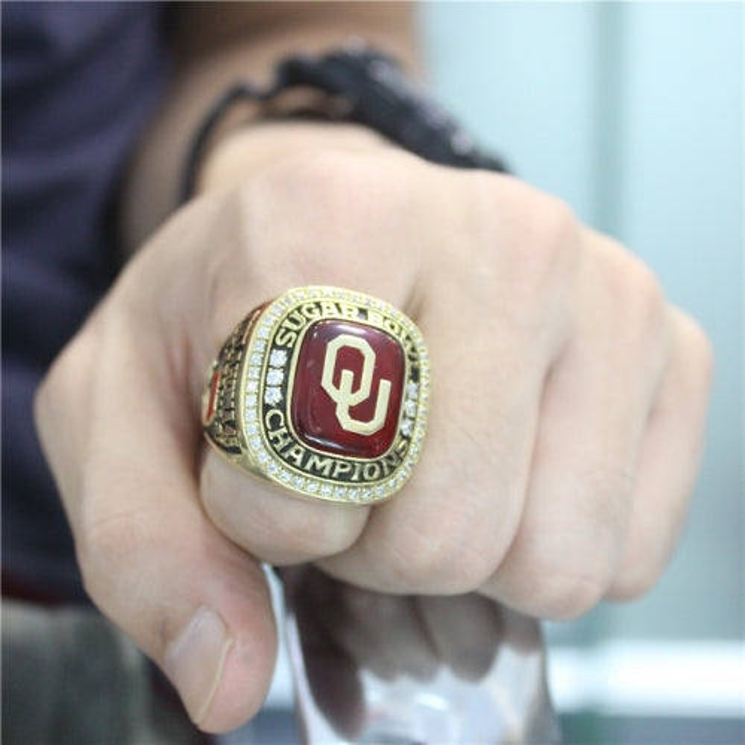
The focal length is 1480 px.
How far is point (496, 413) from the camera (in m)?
0.212
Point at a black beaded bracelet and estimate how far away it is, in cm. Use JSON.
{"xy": [362, 105], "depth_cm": 29.1}
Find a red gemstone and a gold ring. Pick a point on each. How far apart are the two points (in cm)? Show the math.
Red gemstone: pixel (347, 389), depth ~ 20.0 cm
Gold ring: pixel (322, 397), depth ~ 20.1 cm
Difference across the image ~ 0.4 cm
Depth difference = 20.1 - 20.0 = 0.1 cm
Total distance = sqrt(difference across the image**2 + depth difference**2) = sqrt(0.4**2 + 0.1**2) = 0.4 cm
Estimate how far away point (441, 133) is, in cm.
27.2
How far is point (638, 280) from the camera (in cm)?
24.1
